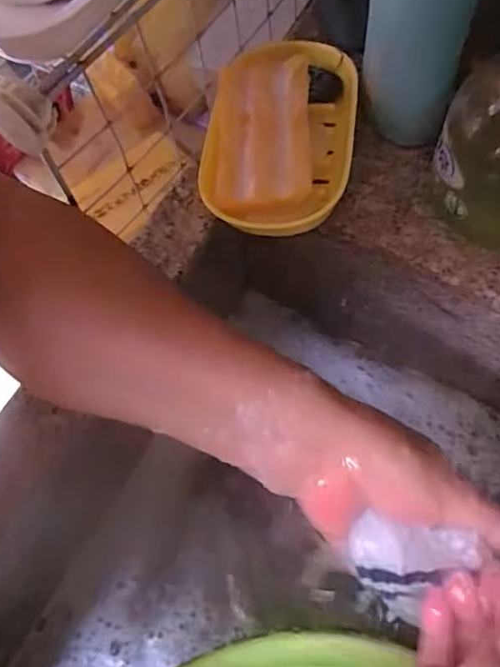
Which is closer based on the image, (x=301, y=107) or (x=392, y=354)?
(x=301, y=107)

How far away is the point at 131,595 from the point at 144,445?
11.6 centimetres

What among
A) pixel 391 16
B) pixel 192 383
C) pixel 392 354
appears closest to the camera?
pixel 192 383

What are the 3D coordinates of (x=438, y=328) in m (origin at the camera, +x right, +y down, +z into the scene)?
(0.150, -0.009, 0.449)

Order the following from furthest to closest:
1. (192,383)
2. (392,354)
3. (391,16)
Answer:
(392,354) → (391,16) → (192,383)

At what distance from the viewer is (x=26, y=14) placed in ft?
0.920

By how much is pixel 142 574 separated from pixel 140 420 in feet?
0.817

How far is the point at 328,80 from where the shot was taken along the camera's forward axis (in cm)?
38.3

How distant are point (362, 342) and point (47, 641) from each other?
0.359 metres

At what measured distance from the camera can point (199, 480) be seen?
52.5 centimetres

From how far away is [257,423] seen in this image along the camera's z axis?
29.8cm

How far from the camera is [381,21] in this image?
0.330 m

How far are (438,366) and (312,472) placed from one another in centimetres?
25.7

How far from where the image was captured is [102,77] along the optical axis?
1.552 feet

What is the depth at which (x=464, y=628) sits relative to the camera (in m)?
0.301

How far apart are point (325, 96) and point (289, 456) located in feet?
0.815

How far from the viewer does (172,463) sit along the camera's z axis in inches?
20.75

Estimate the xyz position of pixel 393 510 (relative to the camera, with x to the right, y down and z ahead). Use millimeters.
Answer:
(74, 86, 304)

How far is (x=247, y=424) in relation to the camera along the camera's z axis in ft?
0.979

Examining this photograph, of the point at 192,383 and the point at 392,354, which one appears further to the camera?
the point at 392,354

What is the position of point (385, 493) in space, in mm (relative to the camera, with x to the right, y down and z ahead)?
(69, 77, 299)

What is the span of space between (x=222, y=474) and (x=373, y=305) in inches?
7.93
